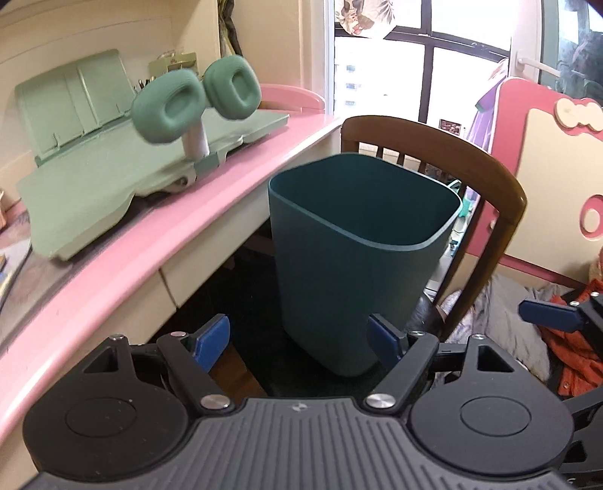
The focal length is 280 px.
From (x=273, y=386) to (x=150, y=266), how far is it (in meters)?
0.30

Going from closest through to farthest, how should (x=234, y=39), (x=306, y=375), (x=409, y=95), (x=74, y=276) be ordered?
1. (x=74, y=276)
2. (x=306, y=375)
3. (x=234, y=39)
4. (x=409, y=95)

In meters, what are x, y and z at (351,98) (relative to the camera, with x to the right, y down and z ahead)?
(0.471, -1.357, 2.244)

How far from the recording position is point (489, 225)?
0.56 m

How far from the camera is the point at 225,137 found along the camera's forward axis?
392 mm

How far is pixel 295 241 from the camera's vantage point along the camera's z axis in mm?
332

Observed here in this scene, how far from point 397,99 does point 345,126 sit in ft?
6.24

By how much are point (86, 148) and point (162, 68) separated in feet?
1.17

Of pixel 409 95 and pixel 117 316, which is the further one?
pixel 409 95

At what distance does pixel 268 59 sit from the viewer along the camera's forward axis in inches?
27.74

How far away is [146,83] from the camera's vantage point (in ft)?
1.87

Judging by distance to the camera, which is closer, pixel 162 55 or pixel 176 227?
pixel 176 227

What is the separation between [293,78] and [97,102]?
1.791ft

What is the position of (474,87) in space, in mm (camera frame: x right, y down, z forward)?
(1376, -1269, 1616)

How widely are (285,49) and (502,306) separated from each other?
2.830 ft

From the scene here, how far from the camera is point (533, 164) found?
434 millimetres

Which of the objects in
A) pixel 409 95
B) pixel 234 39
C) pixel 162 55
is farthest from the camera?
pixel 409 95

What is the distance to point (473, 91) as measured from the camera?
64.58 inches

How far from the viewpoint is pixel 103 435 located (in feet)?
0.13

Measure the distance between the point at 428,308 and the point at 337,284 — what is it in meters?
0.36

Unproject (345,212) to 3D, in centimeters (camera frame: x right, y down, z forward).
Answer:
(8.4, -6.6, 49.7)

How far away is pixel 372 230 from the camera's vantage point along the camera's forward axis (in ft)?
1.65

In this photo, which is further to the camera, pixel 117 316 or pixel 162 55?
pixel 162 55
